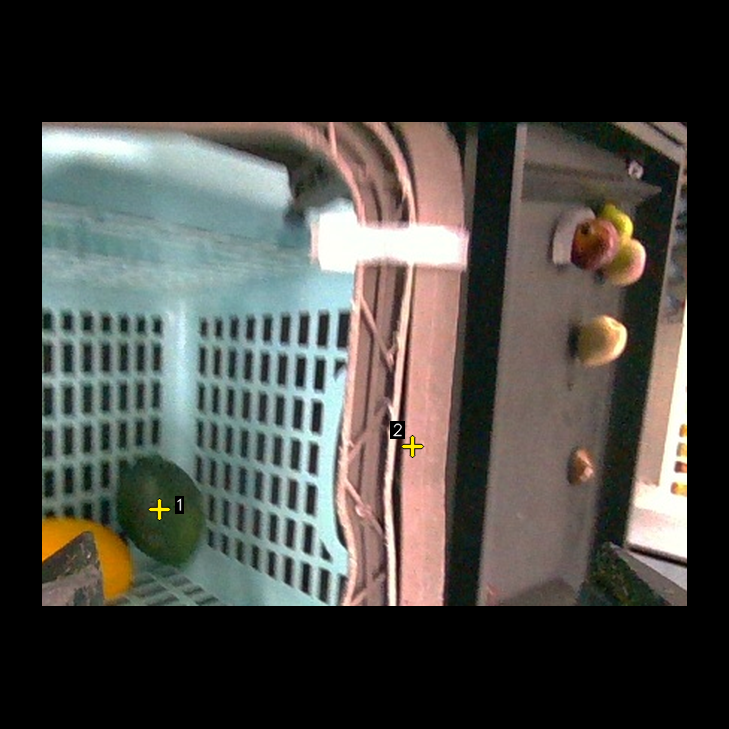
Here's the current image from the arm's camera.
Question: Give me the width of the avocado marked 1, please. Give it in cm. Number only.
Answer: 6.0

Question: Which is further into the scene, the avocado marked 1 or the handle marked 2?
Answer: avocado

